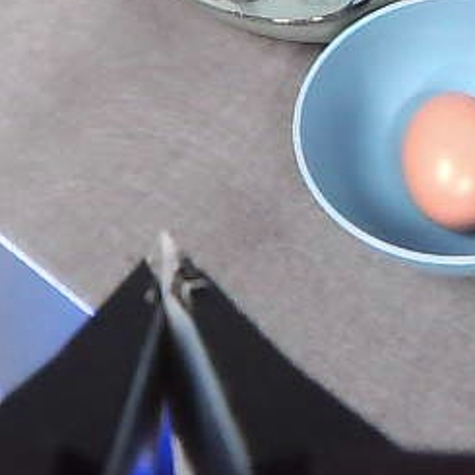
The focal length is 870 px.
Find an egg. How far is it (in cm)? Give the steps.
Pixel: (458, 161)
Edges: (458, 94), (458, 231)
Apparent size = 231 - 94 = 137 px
Physical size ≈ 5.6 cm
Distance from the camera = focal length × physical size / apparent size = 870 × 5.6 / 137 = 35.6 cm
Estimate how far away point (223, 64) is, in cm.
44.8
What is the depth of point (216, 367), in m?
0.095
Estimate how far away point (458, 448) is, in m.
0.321
